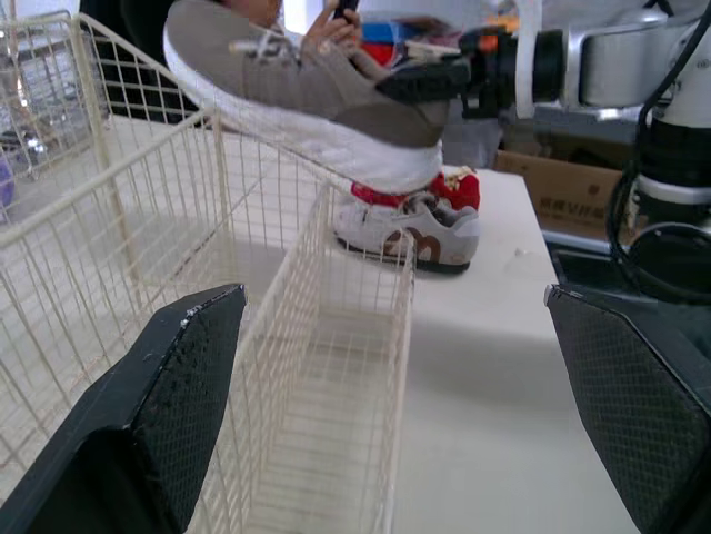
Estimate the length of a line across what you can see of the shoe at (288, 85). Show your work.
Real span ~ 24.1 cm
Edges: (164, 30), (440, 152)
Span in pixels = sqrt((440 - 164)**2 + (152 - 30)**2) = 302 px
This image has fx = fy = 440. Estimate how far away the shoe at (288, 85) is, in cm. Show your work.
Distance from the camera = focal length * real span / span in pixels = 440 * 24.1 / 302 = 35.1 cm
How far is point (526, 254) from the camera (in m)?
0.528
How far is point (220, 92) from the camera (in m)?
0.346
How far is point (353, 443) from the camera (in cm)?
29.6
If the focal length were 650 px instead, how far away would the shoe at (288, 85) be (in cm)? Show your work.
Distance from the camera = focal length * real span / span in pixels = 650 * 24.1 / 302 = 51.9 cm
